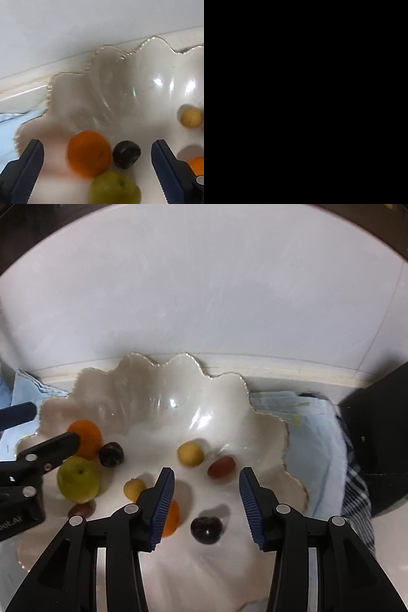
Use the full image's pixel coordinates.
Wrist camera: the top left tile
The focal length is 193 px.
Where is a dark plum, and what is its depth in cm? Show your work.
Position in the image: (126, 153)
Opposite edges: (115, 166), (134, 142)
Span in pixels = sqrt((134 - 115)^2 + (166 - 142)^2) = 31 px
True span: about 3.0 cm
Distance from the camera = focal length * true span / span in pixels = 193 * 3.0 / 31 = 18.7 cm
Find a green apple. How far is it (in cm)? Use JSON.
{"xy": [115, 194], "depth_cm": 13.7}
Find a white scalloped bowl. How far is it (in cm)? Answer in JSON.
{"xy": [131, 74], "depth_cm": 21.5}
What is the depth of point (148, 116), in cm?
22.0
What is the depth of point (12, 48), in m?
0.180
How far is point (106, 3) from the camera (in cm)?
17.4
